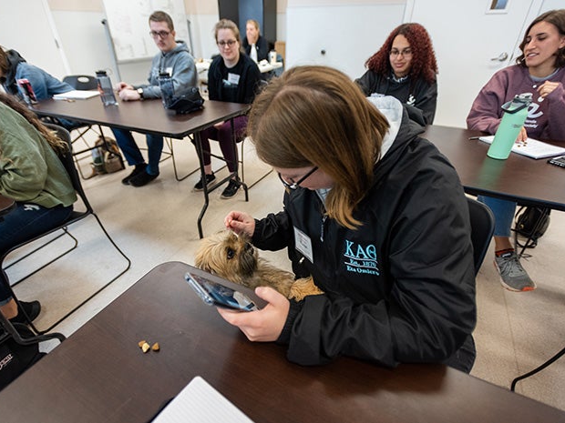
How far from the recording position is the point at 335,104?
538mm

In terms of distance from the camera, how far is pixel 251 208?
8.70ft

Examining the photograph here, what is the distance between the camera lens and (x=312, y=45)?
4.32 m

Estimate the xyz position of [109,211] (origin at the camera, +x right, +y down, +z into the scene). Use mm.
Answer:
(-1550, -1, 2590)

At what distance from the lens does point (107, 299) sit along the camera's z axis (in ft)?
5.69

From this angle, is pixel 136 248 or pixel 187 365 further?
pixel 136 248

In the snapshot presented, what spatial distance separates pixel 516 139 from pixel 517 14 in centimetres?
268

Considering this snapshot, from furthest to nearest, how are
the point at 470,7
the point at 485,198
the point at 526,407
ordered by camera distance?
the point at 470,7, the point at 485,198, the point at 526,407

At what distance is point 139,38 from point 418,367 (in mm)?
6696

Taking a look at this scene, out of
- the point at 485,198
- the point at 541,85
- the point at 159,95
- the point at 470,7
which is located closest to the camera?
the point at 541,85

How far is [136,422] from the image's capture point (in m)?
0.47

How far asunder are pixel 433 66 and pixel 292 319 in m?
2.48

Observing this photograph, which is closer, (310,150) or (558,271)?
(310,150)

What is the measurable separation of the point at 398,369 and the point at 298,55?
4.78m

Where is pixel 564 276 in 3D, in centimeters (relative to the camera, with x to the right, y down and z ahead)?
(178, 41, 190)

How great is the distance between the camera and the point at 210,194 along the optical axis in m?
2.89

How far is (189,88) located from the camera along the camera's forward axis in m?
2.56

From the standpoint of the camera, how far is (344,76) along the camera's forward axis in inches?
23.1

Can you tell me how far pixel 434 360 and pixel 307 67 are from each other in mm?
625

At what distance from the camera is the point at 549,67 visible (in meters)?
1.84

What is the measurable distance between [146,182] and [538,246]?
3.42 metres

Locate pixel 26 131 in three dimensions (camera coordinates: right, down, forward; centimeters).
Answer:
(-120, -38, 134)

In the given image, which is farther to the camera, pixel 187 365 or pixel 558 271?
pixel 558 271
